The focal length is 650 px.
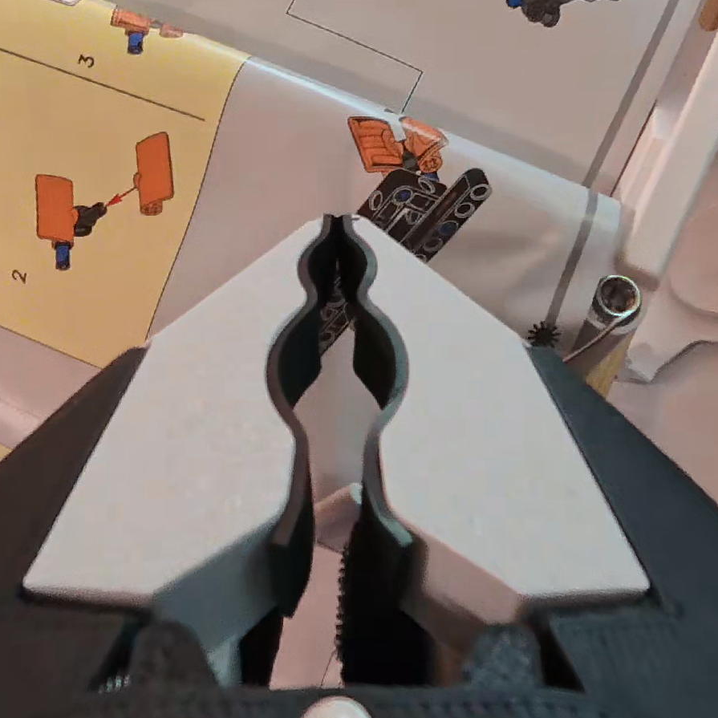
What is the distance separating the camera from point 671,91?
155 millimetres

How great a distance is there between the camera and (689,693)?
0.060 metres

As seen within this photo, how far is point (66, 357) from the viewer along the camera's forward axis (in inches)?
6.14

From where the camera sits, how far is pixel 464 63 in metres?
0.157

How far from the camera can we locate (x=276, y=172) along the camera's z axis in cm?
14.3

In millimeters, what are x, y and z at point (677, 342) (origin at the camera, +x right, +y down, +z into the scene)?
(148, -10, 307)

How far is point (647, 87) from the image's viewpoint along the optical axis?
15.6 cm

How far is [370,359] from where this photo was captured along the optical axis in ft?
0.348

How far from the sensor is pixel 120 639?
0.062 metres

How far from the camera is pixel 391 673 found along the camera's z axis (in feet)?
0.729
